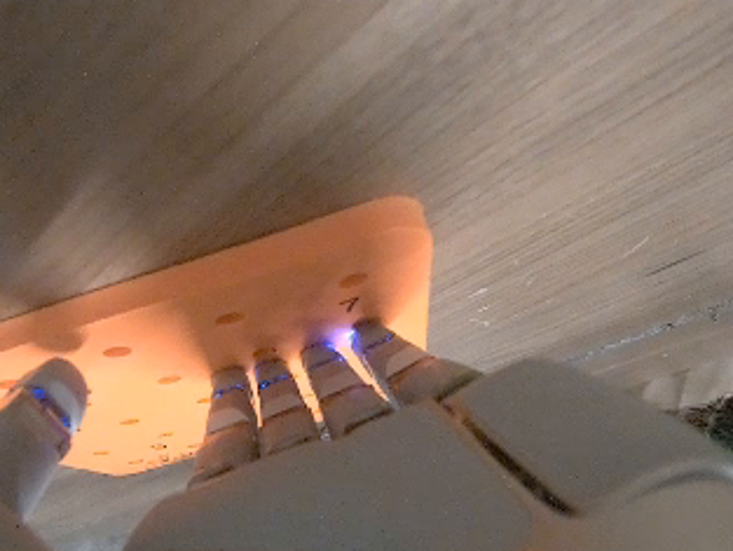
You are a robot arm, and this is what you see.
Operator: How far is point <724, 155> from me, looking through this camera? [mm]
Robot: 114
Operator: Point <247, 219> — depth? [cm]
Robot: 8.7
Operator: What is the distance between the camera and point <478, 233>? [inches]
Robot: 4.4
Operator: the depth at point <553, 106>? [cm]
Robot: 8.7
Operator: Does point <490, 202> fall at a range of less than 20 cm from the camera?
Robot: yes
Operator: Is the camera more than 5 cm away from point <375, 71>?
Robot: yes
